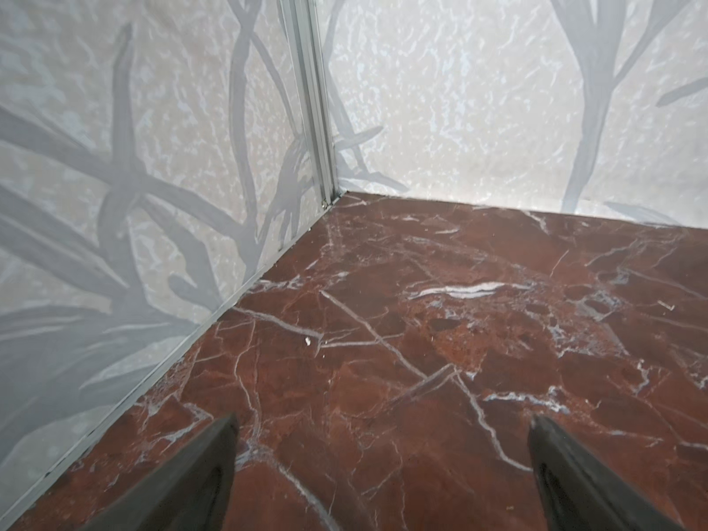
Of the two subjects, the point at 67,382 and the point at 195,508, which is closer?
the point at 195,508

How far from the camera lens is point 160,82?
0.966 feet

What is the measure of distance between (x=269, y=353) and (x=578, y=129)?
444mm

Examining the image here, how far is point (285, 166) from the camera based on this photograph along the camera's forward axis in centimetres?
46.3

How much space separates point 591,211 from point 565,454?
456mm

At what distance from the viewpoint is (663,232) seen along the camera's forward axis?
0.326 meters

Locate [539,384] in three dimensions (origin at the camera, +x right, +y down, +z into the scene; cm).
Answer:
(13.7, 8.2, 20.8)

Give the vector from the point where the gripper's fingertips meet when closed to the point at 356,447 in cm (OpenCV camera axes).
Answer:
(-0.6, 6.0, 9.8)

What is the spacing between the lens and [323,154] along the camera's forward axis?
1.668ft

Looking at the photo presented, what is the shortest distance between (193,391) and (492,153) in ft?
1.458

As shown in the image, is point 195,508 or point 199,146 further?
point 199,146

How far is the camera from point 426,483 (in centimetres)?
17.2

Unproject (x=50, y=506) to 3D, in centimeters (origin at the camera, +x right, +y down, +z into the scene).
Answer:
(-17.8, 13.4, 19.3)

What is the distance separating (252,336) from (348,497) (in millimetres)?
152

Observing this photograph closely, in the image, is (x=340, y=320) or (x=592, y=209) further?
(x=592, y=209)

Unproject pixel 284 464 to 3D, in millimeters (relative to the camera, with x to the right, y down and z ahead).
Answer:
(-43, 117, 192)

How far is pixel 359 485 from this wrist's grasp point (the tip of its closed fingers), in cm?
10.9

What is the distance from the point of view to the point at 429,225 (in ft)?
1.306

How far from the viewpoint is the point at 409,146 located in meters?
0.464

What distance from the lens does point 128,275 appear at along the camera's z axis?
0.968 feet

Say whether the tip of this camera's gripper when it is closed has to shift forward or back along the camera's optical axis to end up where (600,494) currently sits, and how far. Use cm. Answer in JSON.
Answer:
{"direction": "back", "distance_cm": 3.5}

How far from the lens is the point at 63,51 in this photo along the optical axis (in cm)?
23.4

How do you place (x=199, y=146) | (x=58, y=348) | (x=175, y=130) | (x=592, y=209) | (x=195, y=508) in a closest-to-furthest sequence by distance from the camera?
(x=195, y=508)
(x=58, y=348)
(x=175, y=130)
(x=199, y=146)
(x=592, y=209)

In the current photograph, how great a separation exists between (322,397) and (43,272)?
0.226 metres

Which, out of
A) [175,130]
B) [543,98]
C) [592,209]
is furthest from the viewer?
[592,209]

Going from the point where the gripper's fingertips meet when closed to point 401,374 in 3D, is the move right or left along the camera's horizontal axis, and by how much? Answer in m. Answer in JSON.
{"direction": "right", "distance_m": 0.029}

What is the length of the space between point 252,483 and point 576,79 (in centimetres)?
49.5
